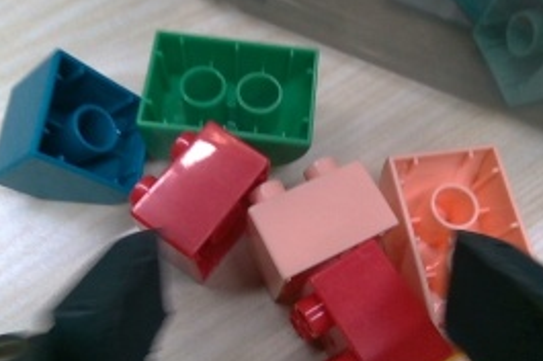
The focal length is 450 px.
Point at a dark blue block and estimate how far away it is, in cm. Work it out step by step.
Position in the image: (70, 144)
Edges: (6, 112), (144, 150)
Apparent size = sqrt((144 - 6)**2 + (150 - 112)**2) = 143 px
Actual size ~ 4.0 cm
Distance = focal length * actual size / apparent size = 450 * 4.0 / 143 = 12.6 cm
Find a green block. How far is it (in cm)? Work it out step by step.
Position in the image: (236, 83)
Edges: (144, 93), (313, 106)
Apparent size = sqrt((313 - 144)**2 + (106 - 93)**2) = 169 px
Actual size ~ 4.8 cm
Distance = focal length * actual size / apparent size = 450 * 4.8 / 169 = 12.8 cm
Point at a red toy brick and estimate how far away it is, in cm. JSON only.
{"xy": [187, 202], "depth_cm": 10.8}
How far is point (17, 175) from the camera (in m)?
0.121
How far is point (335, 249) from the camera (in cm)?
10.5
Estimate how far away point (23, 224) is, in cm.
13.6
